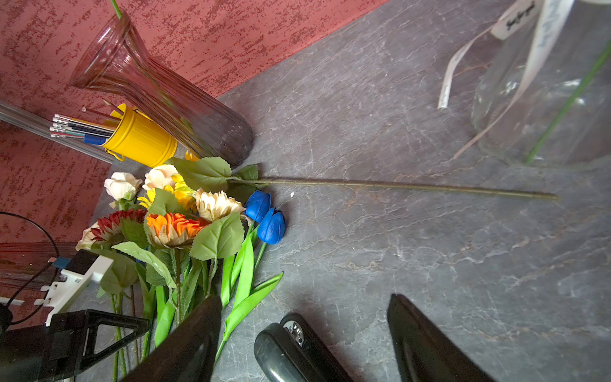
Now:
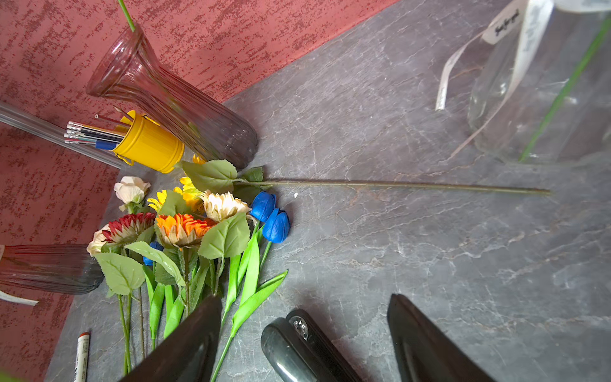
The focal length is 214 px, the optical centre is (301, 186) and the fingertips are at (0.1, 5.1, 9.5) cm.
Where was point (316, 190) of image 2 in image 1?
[313, 190]
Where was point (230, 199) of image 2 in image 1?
[223, 198]
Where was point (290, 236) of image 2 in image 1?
[285, 237]
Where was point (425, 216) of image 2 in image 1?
[426, 219]
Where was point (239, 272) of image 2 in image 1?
[233, 273]
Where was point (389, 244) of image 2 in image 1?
[388, 248]
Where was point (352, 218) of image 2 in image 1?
[350, 219]
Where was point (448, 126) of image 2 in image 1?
[451, 125]
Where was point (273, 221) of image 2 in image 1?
[268, 221]
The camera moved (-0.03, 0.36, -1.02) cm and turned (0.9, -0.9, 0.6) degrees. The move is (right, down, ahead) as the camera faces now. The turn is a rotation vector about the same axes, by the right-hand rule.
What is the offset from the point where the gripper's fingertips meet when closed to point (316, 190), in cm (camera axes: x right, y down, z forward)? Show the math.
In image 1: (313, 190)
Lens distortion: small
Corrected for the turn = (313, 190) rotated by (-0.9, 0.9, -0.6) degrees = (316, 193)
Disparity in y = 193 - 190 = 3 px, too small to triangulate
Depth: about 30.6 cm
Right of the camera = (x - centre x) * depth / focal length = (316 - 301) * 30.6 / 214 = 2.1 cm
Down from the camera = (y - centre y) * depth / focal length = (190 - 186) * 30.6 / 214 = 0.6 cm
Offset = (right, down, depth) - fingertips = (2.1, 0.6, 30.6) - (0.1, 5.1, 9.5) = (2.0, -4.5, 21.1) cm
Would closing now pinch that exact spot? no
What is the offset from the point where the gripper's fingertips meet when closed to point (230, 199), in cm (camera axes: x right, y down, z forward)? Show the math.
In image 1: (223, 198)
Lens distortion: small
Corrected for the turn = (223, 198) rotated by (-0.9, 0.9, -0.6) degrees = (227, 202)
Disparity in x = 227 - 230 = -3 px, too small to triangulate
Depth: about 29.0 cm
Right of the camera: about -9.6 cm
Down from the camera: about 1.5 cm
Offset = (right, down, depth) - fingertips = (-9.6, 1.5, 29.0) - (0.1, 5.1, 9.5) = (-9.7, -3.6, 19.5) cm
Would closing now pinch that exact spot? no
